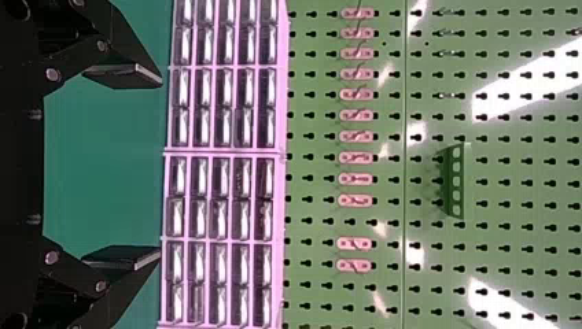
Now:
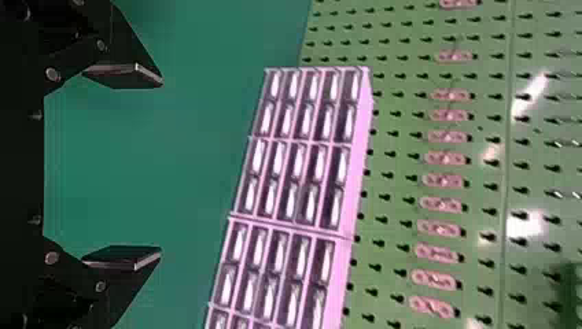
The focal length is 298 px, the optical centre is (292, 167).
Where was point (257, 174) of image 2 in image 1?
[186, 105]
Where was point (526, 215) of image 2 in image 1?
[420, 116]
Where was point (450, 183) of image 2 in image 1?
[363, 95]
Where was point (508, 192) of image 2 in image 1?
[407, 99]
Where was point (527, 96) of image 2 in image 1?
[419, 12]
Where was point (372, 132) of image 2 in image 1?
[291, 54]
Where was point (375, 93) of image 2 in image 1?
[290, 14]
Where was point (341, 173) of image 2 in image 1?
[270, 94]
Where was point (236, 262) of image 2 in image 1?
[182, 194]
